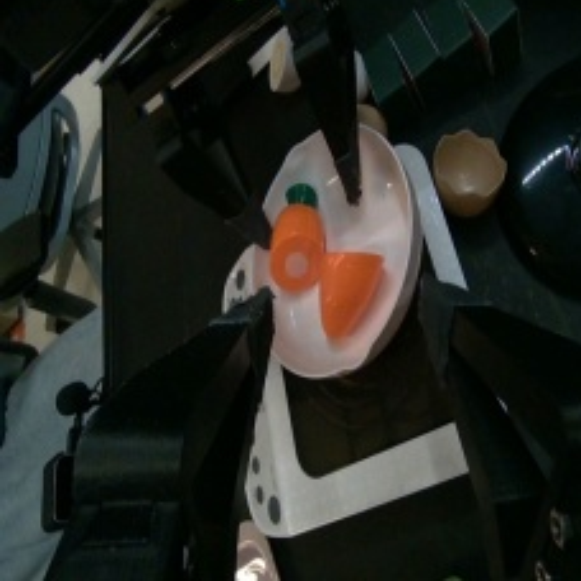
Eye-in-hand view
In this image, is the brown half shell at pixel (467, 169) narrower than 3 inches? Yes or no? Yes.
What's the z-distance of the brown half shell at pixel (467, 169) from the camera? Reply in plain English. It's about 8.3 inches away.
